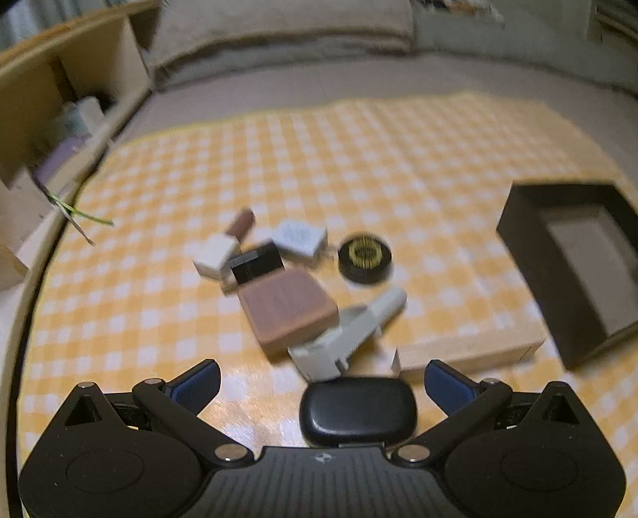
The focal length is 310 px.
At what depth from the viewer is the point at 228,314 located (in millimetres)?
256

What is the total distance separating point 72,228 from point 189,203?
19.7cm

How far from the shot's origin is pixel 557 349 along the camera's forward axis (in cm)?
21.1

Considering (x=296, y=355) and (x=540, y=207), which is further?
(x=540, y=207)

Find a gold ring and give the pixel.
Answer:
[364, 257]

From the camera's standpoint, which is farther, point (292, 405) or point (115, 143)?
point (115, 143)

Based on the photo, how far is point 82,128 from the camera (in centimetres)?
49.6

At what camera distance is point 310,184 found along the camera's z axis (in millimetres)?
374

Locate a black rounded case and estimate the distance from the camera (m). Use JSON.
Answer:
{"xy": [358, 410], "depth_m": 0.175}

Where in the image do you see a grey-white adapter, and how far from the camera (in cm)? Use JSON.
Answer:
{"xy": [347, 336], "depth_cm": 19.8}

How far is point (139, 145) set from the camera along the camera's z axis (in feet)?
1.52

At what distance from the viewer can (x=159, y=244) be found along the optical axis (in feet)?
1.03

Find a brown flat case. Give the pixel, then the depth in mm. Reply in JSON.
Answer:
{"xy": [288, 314], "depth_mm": 224}

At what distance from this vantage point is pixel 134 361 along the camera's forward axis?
0.22m

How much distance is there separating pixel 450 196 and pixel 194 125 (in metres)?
0.44

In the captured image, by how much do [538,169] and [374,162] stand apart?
10.27 inches

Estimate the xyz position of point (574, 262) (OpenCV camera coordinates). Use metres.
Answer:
(0.292, -0.005, 0.265)

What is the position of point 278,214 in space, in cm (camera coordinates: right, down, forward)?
(-4.5, -5.0, 34.0)

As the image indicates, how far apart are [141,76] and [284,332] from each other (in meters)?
0.88

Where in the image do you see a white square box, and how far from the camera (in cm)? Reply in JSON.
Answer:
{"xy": [300, 238], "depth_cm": 28.6}

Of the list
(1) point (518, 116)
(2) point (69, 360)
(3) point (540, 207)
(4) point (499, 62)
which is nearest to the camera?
(2) point (69, 360)

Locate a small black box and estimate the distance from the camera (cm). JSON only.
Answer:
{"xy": [257, 263], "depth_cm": 26.4}

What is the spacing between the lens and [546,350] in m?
0.21
